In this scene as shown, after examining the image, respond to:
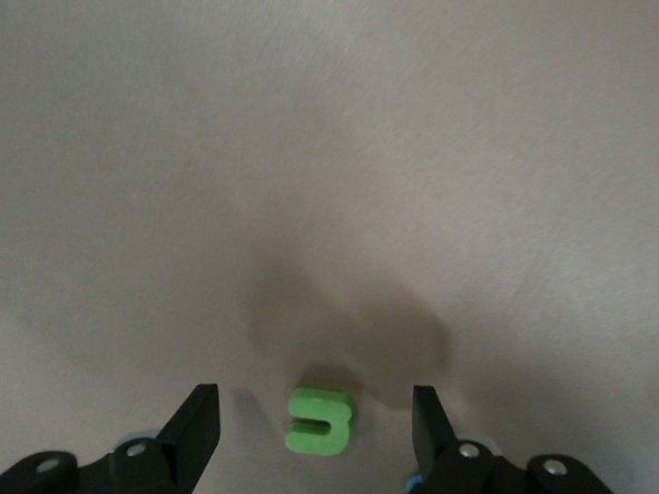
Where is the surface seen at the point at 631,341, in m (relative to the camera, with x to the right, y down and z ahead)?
(0.109, 0.034, 0.151)

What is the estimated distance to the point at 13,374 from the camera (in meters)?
0.178

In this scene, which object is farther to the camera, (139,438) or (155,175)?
(155,175)

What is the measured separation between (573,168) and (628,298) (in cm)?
5.1

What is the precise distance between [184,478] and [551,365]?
129 millimetres

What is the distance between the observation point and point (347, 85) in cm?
14.9

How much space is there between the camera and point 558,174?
0.145 meters

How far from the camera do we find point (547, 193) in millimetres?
147

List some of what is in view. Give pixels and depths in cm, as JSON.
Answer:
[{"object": "green letter", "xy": [320, 420], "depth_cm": 15.8}]

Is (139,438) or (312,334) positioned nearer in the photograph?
(139,438)

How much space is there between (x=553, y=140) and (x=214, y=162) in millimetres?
118

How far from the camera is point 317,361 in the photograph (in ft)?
0.537

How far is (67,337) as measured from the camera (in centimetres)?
17.3

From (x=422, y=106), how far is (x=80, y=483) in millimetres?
147

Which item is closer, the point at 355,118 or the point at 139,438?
the point at 139,438

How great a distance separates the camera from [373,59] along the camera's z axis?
0.147 meters

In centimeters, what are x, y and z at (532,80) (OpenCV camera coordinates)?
(6.8, -5.6, 14.2)

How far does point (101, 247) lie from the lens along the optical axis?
0.166m
